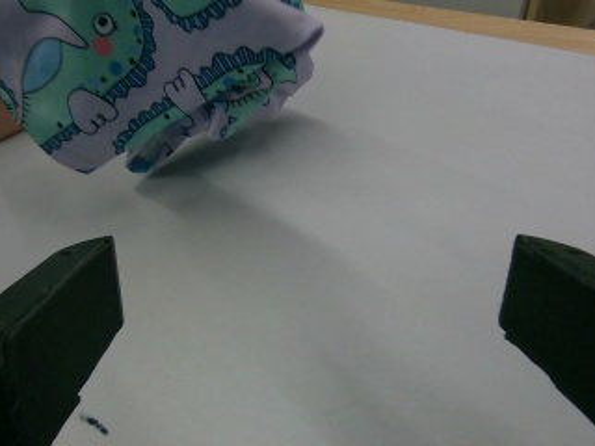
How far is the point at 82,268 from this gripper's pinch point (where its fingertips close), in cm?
5.9

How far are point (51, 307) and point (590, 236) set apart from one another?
0.23 metres

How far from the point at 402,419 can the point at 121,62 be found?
0.21m

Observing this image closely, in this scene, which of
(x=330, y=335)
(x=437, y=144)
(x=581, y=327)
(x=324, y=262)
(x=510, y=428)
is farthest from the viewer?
(x=437, y=144)

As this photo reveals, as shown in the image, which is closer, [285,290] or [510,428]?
[510,428]

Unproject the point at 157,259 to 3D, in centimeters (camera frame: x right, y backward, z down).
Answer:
(-8.3, -23.3, 2.1)

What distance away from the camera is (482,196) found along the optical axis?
23.4 cm

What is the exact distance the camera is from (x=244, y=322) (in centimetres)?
19.5

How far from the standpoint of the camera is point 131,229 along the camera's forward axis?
0.26m

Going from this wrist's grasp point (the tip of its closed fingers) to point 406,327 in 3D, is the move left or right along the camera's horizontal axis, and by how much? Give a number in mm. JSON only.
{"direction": "right", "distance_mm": 46}

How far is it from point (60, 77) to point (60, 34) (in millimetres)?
21

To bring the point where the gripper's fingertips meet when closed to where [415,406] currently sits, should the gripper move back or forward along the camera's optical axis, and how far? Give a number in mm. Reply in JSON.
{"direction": "forward", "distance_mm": 46}

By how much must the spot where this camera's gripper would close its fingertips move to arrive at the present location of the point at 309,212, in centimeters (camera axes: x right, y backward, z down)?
(0.5, -13.1, -1.3)

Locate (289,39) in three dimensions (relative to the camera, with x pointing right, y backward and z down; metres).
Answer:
(-0.005, -0.218, -0.099)

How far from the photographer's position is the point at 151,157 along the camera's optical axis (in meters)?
0.28

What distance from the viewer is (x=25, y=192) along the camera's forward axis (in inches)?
12.05

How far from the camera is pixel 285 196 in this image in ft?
0.85

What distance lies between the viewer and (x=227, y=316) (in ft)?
0.65

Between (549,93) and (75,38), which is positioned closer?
(75,38)

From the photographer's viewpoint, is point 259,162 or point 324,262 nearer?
point 324,262

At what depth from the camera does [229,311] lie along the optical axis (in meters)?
0.20

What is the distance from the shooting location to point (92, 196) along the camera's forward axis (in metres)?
0.29

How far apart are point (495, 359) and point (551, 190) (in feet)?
0.37

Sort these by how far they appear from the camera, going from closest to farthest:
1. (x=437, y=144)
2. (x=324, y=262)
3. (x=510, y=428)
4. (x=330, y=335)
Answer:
1. (x=510, y=428)
2. (x=330, y=335)
3. (x=324, y=262)
4. (x=437, y=144)

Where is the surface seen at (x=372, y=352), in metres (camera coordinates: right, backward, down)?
(0.032, -0.177, 0.056)

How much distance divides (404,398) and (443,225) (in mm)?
98

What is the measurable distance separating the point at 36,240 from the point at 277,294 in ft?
0.58
